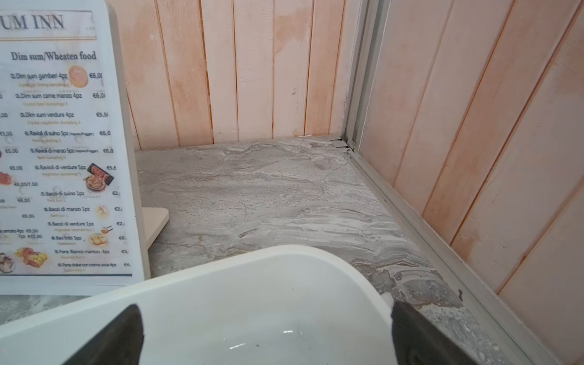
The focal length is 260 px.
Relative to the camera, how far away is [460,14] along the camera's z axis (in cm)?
31.9

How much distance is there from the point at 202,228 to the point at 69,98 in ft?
0.57

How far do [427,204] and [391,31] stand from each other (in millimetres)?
262

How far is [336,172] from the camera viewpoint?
0.41 metres

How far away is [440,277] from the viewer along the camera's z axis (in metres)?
0.27

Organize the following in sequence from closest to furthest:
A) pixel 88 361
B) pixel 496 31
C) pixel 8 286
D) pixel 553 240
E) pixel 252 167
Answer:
pixel 88 361
pixel 8 286
pixel 553 240
pixel 496 31
pixel 252 167

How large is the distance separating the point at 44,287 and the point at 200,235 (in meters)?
0.14

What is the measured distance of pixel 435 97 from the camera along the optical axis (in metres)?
0.36

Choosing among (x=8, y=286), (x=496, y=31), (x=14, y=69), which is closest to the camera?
(x=14, y=69)

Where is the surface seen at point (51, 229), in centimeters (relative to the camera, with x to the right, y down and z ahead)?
(-20.8, 3.8, 20.4)

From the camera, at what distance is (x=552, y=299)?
26.2 cm

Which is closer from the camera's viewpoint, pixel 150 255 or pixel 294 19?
pixel 150 255

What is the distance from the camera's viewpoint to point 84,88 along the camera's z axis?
0.572ft

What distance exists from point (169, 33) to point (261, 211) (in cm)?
30.7

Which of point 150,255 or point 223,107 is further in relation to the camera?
point 223,107

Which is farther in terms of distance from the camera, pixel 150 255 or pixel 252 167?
pixel 252 167

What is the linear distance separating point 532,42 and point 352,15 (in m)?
0.26

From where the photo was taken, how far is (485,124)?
0.993 ft

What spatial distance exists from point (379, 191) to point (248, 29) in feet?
1.04

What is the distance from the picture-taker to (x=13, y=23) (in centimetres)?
16.0

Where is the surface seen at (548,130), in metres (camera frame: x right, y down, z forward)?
(0.229, -0.044, 0.251)

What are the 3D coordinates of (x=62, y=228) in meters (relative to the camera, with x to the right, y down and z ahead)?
(-0.198, 0.037, 0.205)

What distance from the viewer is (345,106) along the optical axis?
0.51 metres
